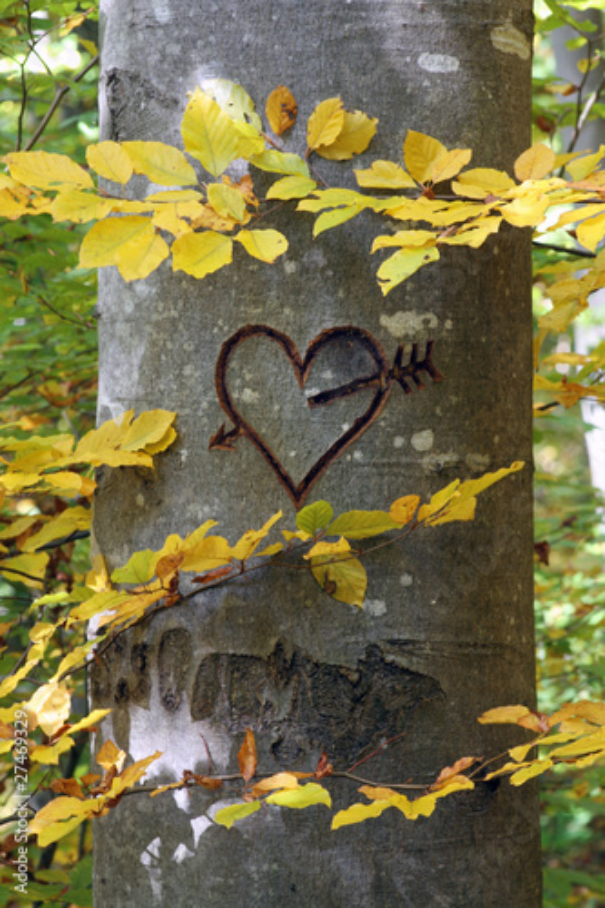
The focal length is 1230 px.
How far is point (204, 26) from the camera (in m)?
1.200
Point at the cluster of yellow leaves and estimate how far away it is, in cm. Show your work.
Position in the image: (233, 560)
Opposite edges: (40, 603), (520, 465)
Size in the image = √((520 − 40)² + (603 − 465)²) = 499 px
Real size ≈ 46.1 cm
Distance = focal length × real size / size in the image = 1230 × 46.1 / 499 = 113.6 cm
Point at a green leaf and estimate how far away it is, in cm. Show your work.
Position in the image: (362, 523)
Opposite edges: (329, 527), (396, 523)
Size in the image = √((396 − 329)² + (527 − 523)²) = 67 px
Real size ≈ 6.2 cm
Distance = focal length × real size / size in the image = 1230 × 6.2 / 67 = 113.8 cm
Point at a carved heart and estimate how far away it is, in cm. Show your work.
Position in the image: (313, 402)
Opposite edges: (209, 445), (384, 356)
Size in the image = √((384 − 209)² + (445 − 356)²) = 196 px
Real size ≈ 18.7 cm
Distance = focal length × real size / size in the image = 1230 × 18.7 / 196 = 117.4 cm
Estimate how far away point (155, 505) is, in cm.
121.3
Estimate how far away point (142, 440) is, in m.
1.177
